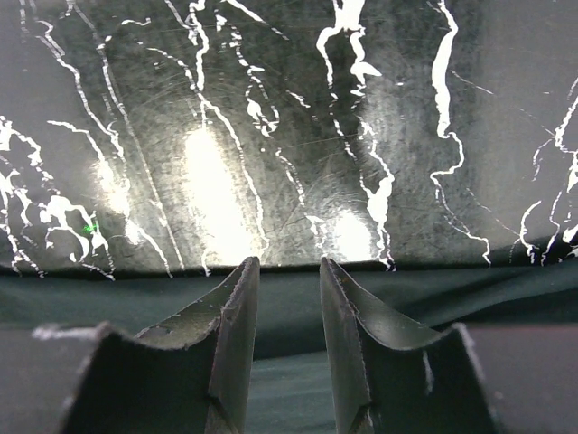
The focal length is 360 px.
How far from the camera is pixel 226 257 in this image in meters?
0.220

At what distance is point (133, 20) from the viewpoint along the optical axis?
16.6 centimetres

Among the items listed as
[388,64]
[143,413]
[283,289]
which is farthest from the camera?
[283,289]

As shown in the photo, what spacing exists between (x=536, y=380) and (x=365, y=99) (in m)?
0.162

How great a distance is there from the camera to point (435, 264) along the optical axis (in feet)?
0.699

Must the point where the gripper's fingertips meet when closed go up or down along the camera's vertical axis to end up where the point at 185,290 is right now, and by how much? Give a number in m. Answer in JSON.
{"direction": "down", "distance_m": 0.025}

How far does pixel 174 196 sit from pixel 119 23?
0.090 meters

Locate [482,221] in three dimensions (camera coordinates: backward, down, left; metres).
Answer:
(-0.199, 0.001, -0.108)

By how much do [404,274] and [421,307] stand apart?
2.5 centimetres

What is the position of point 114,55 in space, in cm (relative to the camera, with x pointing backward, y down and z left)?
(-17.3, -8.2, 8.8)

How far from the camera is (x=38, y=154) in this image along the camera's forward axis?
0.649 feet

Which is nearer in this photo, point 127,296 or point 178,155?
point 178,155

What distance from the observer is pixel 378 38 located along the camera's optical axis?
0.534 feet

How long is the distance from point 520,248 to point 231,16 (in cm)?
20.0

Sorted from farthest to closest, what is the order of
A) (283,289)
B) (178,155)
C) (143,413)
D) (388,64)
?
1. (283,289)
2. (178,155)
3. (388,64)
4. (143,413)

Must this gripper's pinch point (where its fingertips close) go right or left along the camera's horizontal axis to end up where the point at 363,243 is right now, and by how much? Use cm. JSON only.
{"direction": "right", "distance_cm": 4.4}

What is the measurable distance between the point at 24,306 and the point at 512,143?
321 mm

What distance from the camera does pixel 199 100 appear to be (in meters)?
0.180

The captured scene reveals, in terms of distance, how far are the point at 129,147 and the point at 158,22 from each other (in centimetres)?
6.6

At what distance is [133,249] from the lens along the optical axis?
22.1cm

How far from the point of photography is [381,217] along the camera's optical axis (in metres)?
0.202

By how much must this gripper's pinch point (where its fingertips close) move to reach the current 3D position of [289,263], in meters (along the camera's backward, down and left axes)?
(-0.070, 0.007, 0.000)

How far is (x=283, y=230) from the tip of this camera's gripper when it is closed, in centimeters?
6.2

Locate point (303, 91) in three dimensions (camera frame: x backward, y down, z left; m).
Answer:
(-0.175, -0.064, -0.006)

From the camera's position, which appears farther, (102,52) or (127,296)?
(127,296)

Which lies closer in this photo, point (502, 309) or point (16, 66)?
point (16, 66)

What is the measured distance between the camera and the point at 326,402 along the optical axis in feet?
0.886
